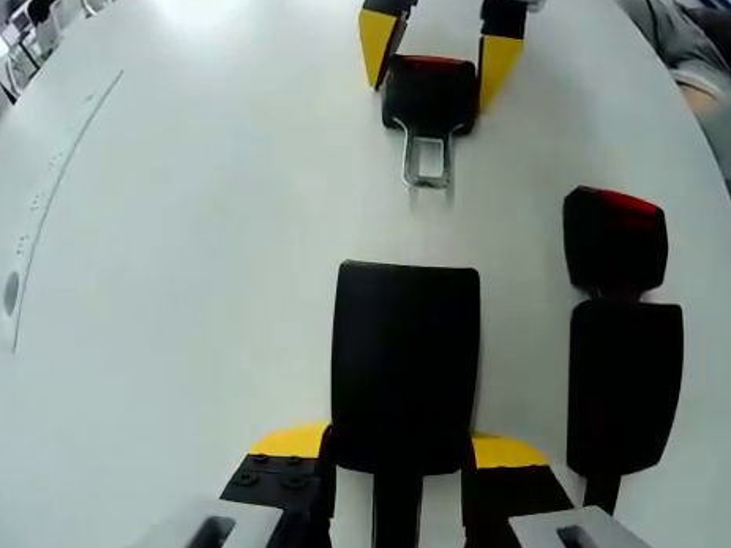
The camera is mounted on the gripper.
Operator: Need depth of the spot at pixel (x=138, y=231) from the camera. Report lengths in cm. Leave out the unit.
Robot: 16.1
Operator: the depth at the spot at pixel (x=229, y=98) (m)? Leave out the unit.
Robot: 0.186
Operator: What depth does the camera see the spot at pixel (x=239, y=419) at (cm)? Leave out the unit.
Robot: 12.7
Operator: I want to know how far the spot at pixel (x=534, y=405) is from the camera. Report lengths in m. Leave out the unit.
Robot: 0.119
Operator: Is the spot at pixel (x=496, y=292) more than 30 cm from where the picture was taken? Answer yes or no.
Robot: no
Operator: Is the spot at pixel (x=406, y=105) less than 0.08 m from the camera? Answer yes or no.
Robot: no
